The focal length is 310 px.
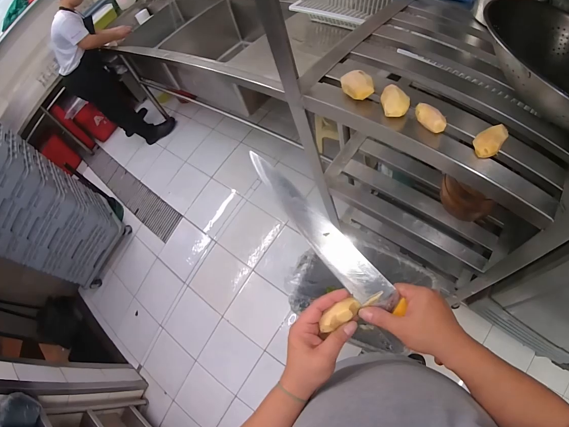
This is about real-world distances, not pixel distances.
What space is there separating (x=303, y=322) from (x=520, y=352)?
113.8 centimetres

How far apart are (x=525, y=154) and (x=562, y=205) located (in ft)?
0.31

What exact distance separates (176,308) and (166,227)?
0.46 m

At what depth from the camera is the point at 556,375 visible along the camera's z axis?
0.81 meters

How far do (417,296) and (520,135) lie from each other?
297 millimetres

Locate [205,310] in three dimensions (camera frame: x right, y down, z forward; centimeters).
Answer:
(-40.7, 45.5, 146.6)

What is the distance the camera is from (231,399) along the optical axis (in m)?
1.26

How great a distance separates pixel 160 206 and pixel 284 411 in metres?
1.61

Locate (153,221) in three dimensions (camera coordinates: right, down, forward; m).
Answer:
(-0.788, 0.020, 1.755)

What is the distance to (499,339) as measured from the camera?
0.96 metres

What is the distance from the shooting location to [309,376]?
364 millimetres

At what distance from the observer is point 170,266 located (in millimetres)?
1614

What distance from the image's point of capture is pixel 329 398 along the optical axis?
1.100ft

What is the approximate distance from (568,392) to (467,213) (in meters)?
1.10

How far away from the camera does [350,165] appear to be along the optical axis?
0.75m

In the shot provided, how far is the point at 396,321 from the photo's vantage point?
1.195 feet

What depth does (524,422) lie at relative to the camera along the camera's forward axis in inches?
8.80

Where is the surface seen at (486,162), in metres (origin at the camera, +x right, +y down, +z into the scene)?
(0.267, -0.080, 0.358)
